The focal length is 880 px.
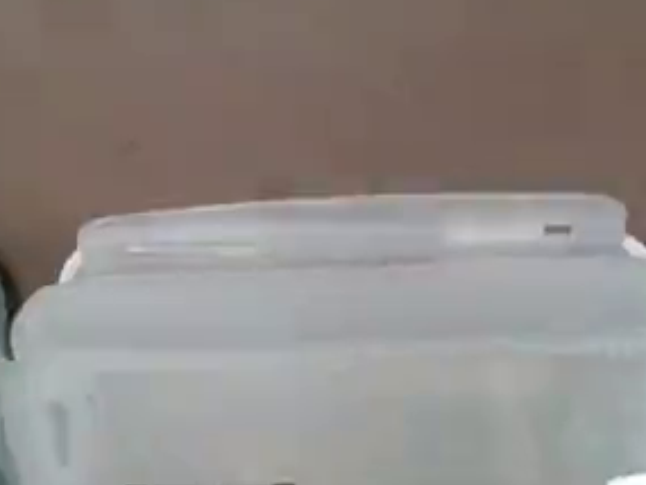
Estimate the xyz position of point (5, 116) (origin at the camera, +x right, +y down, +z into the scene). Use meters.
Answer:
(-0.150, -0.059, 0.406)

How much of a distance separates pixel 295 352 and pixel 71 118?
0.577ft

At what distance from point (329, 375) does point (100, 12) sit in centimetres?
20.6

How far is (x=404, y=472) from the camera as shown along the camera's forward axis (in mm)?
331

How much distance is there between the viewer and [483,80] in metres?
0.411

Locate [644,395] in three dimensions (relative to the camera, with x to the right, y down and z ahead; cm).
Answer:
(11.6, 5.6, 32.3)

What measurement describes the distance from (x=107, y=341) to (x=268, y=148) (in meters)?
0.144

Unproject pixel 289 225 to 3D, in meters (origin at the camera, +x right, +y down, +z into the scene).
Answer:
(-0.013, -0.006, 0.313)

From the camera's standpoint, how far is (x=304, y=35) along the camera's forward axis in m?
0.406

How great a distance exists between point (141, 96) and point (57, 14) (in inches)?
2.11

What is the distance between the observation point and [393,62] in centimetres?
40.8

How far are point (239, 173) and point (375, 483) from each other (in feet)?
0.525

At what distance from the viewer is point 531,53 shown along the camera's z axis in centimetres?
41.0

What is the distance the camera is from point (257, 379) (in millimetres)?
311

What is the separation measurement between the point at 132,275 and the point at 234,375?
0.166 ft

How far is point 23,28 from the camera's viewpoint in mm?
401

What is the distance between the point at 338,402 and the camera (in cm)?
31.8

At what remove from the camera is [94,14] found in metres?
0.401

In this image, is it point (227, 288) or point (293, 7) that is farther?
point (293, 7)

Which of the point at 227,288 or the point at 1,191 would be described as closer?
the point at 227,288
